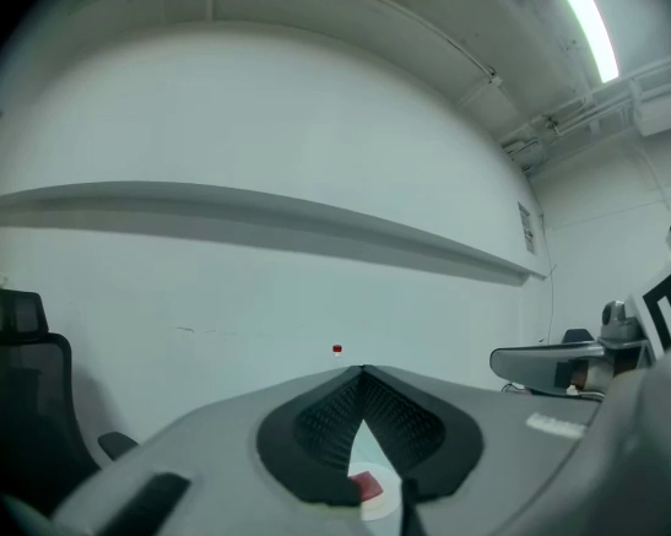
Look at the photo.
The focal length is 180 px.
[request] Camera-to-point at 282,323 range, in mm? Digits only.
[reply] 726
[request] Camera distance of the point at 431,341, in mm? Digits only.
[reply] 930
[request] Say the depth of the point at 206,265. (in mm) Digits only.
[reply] 677
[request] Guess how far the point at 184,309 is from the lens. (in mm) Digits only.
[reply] 618
